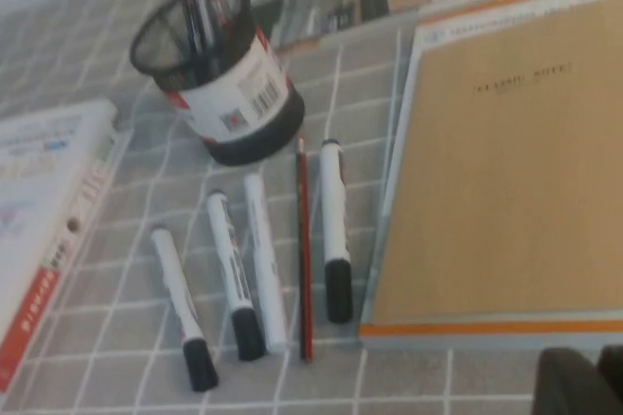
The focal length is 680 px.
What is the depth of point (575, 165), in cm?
34.6
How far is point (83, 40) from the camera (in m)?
0.70
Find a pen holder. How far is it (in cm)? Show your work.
Location: (218, 75)
Edge pixels: (180, 113), (266, 38)
Size in pixels = sqrt((266 - 180)**2 + (113 - 38)**2) = 114 px
True size ~ 7.7 cm
Depth = focal length * true size / size in pixels = 680 * 7.7 / 114 = 45.9 cm
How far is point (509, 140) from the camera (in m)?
0.37
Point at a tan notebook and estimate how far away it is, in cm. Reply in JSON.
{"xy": [527, 168], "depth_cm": 35.7}
